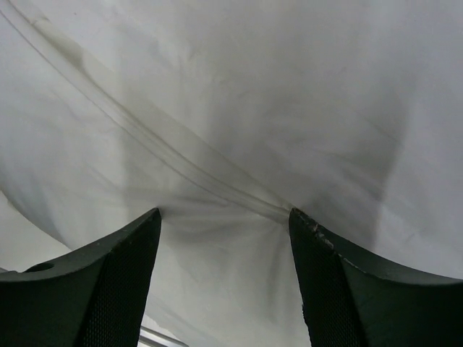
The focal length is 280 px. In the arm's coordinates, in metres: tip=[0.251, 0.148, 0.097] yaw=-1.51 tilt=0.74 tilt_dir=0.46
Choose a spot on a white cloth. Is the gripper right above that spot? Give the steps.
White cloth: at (225, 144)
Spot straight below the gripper: (229, 210)
Error right in the picture ≈ 0.001 m
Error up in the picture ≈ 0.036 m
Picture right, in the arm's axes = (cos(yaw), sin(yaw)) = (cos(-1.51), sin(-1.51)) = (0.061, -0.998)
Picture up, in the arm's axes = (-sin(yaw), cos(yaw)) = (0.998, 0.061)
Move = error right · picture right + error up · picture up = 0.001 · (0.061, -0.998) + 0.036 · (0.998, 0.061) = (0.036, 0.001) m
Target = tip + move = (0.251, 0.148) + (0.036, 0.001) = (0.287, 0.149) m
Length of the move = √(0.036² + 0.001²) = 0.036 m
Lined up (within 0.02 m)? 0.036 ≥ 0.02, so no
